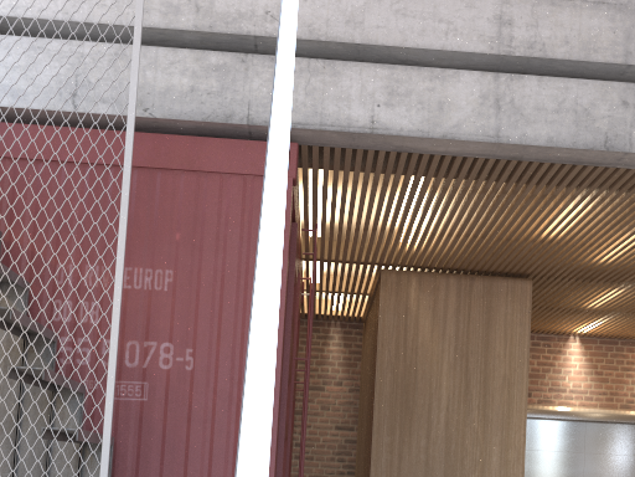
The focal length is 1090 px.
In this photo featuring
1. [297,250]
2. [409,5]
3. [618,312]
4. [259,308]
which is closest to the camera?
[259,308]

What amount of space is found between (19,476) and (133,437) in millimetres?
682

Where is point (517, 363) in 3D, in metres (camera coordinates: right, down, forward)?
(1.93, 1.20, 10.36)

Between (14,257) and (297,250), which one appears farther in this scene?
(297,250)

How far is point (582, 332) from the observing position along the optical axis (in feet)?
46.1

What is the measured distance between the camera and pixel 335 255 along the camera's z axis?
10341 millimetres

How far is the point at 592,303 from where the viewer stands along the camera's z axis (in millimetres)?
11962

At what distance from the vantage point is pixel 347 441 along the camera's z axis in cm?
1411

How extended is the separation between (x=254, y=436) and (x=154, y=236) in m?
4.26

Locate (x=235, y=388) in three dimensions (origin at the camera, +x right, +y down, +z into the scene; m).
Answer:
(-0.50, 0.90, 6.54)

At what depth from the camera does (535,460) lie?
13.6 metres

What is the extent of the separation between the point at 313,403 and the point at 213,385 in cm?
779

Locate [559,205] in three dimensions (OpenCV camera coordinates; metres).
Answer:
(1.83, -0.25, 8.20)

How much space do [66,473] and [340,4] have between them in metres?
3.28

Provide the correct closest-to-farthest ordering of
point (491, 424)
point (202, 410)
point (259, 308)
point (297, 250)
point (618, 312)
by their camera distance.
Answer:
point (259, 308) < point (202, 410) < point (297, 250) < point (491, 424) < point (618, 312)

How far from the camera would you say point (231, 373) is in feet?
21.5

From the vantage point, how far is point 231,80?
683cm

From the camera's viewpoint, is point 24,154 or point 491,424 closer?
point 24,154

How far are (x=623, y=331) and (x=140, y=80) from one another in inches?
348

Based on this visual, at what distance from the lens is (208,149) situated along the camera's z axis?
6.84m

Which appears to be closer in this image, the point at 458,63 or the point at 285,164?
the point at 285,164

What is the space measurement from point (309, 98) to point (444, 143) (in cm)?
87

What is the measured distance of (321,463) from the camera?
46.1 feet
